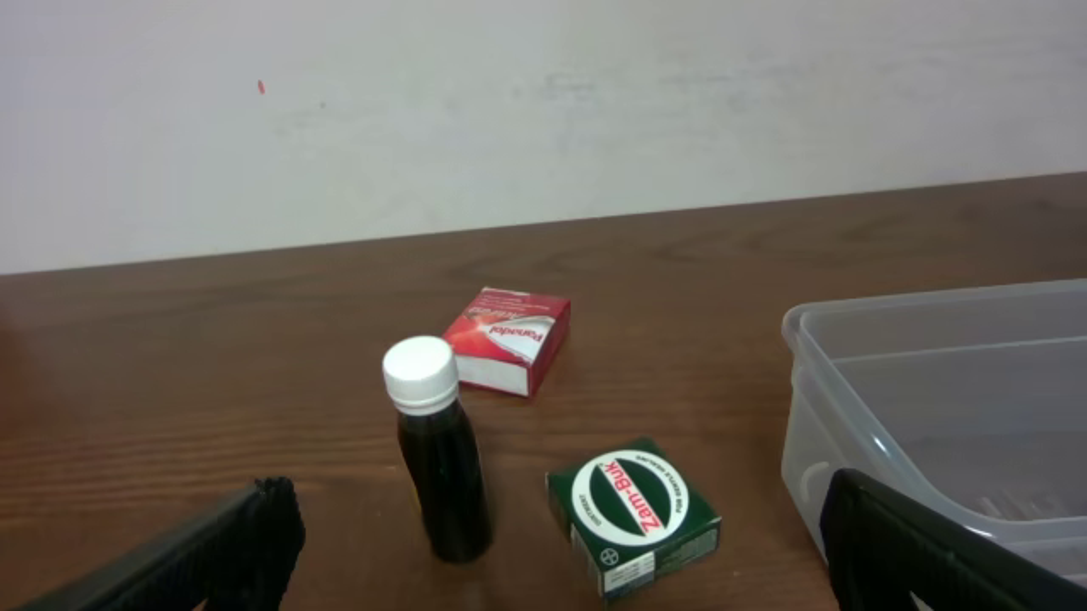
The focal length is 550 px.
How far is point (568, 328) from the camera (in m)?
0.428
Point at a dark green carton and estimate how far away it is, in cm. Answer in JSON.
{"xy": [639, 523], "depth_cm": 25.0}
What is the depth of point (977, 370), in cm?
27.7
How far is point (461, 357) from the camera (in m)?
0.368
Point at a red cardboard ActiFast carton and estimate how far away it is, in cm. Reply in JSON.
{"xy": [506, 331], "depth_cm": 37.7}
